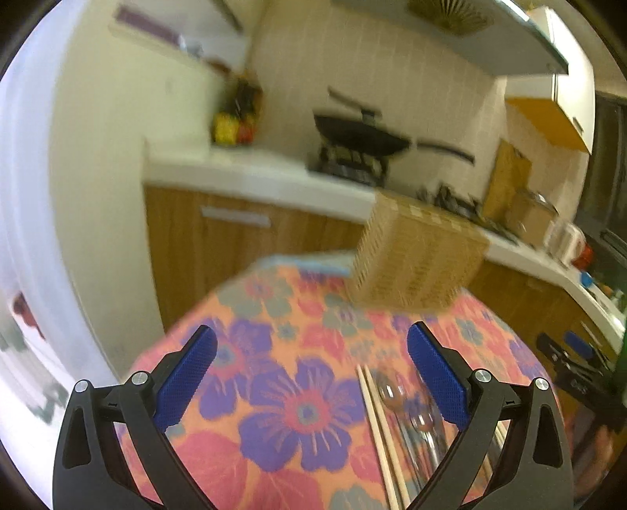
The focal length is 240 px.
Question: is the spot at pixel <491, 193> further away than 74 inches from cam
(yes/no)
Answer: no

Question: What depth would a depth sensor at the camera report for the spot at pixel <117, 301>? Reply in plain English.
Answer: The spot at pixel <117, 301> has a depth from the camera of 14.7 inches.

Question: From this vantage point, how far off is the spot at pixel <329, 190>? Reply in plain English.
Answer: The spot at pixel <329, 190> has a depth from the camera of 16.8 inches.

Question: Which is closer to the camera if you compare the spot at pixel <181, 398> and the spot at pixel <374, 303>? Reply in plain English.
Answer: Of the spot at pixel <181, 398> and the spot at pixel <374, 303>, the shallower in depth is the spot at pixel <181, 398>.

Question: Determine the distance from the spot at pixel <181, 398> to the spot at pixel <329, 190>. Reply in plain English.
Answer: The segment joining the spot at pixel <181, 398> and the spot at pixel <329, 190> has a length of 16.0 inches.

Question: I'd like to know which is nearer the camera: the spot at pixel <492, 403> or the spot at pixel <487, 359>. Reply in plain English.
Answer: Out of the spot at pixel <492, 403> and the spot at pixel <487, 359>, closest to the camera is the spot at pixel <492, 403>.

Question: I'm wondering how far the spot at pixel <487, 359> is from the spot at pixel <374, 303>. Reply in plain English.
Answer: The segment joining the spot at pixel <374, 303> and the spot at pixel <487, 359> has a length of 8.3 inches.

